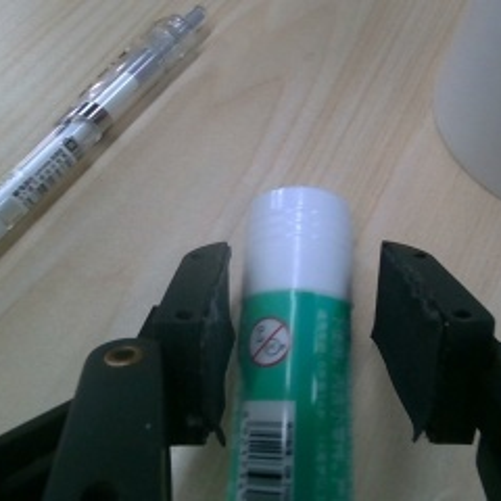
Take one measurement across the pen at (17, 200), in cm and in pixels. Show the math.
Actual size: about 1.1 cm
Edge pixels: (0, 183), (29, 213)
Size in the image = sqrt((29 - 0)^2 + (213 - 183)^2) = 42 px
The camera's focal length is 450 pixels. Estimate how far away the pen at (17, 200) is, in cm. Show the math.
Depth = focal length * actual size / size in the image = 450 * 1.1 / 42 = 11.8 cm
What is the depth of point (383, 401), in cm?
10.9
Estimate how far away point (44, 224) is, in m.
0.13
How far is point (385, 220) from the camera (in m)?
0.13
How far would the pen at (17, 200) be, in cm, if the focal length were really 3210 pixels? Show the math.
Depth = focal length * actual size / size in the image = 3210 * 1.1 / 42 = 84.1 cm
